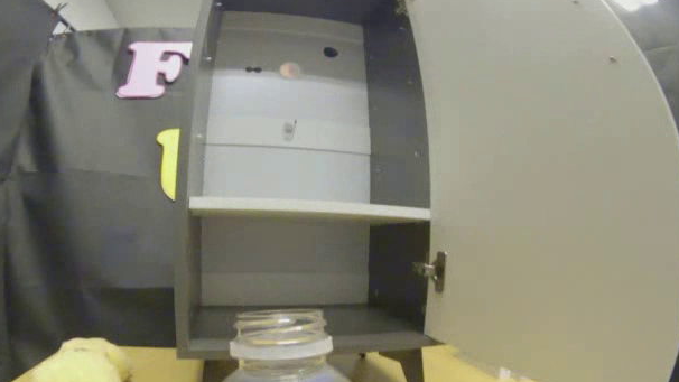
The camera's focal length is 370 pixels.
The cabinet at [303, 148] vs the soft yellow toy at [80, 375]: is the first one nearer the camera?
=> No
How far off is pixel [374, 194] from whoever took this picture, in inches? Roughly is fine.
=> Around 31 in.
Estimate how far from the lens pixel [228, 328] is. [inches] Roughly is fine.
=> Its depth is about 19 in.
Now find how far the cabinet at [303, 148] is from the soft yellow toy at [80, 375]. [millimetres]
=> Straight line: 658 mm.
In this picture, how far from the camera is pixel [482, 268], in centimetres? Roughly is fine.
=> Roughly 41 cm.
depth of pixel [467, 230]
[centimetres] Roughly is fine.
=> Around 45 cm.
